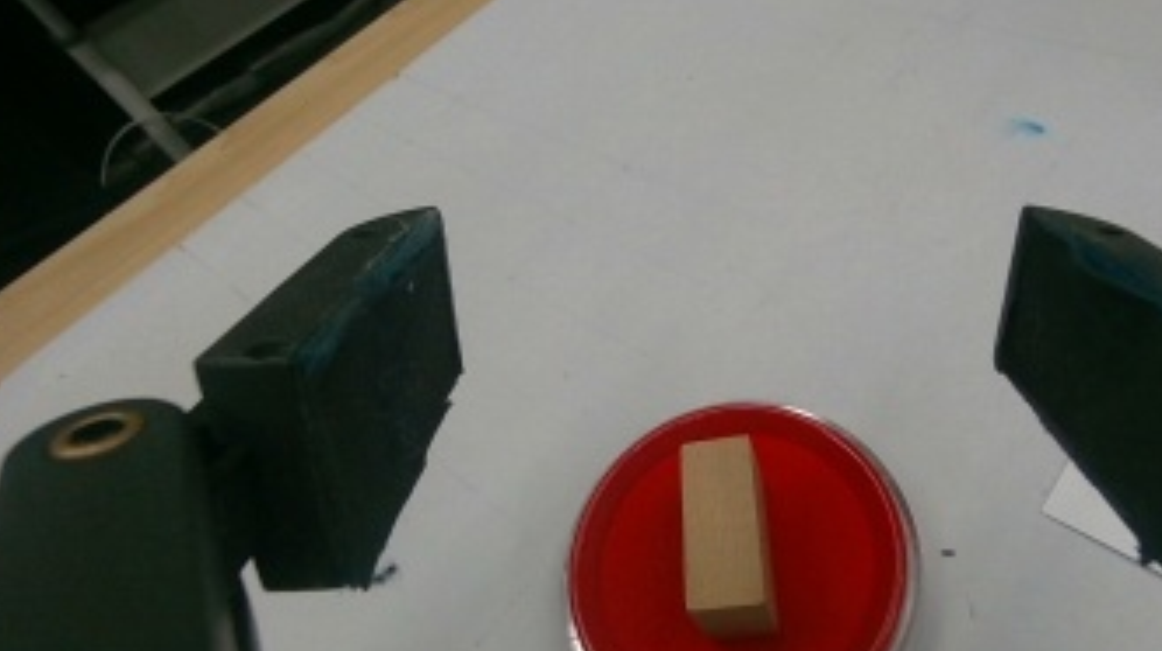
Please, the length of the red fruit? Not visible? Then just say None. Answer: None
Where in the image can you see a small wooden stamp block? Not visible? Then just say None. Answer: (726,537)
